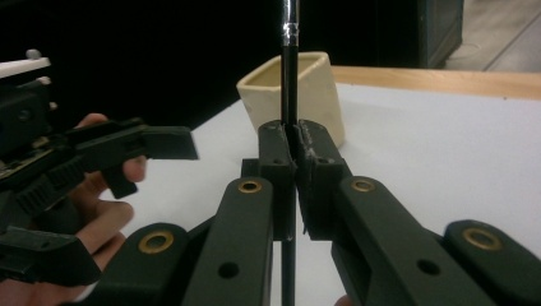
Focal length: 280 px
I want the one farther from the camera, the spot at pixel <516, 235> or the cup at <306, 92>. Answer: the cup at <306, 92>
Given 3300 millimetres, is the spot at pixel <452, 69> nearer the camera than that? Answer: yes
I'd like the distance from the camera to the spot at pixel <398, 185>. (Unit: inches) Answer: 10.1 inches
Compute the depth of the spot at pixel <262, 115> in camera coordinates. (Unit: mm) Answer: 288 millimetres
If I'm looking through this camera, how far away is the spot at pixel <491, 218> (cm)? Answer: 20.4 centimetres
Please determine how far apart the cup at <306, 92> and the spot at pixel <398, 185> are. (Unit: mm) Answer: 122 millimetres
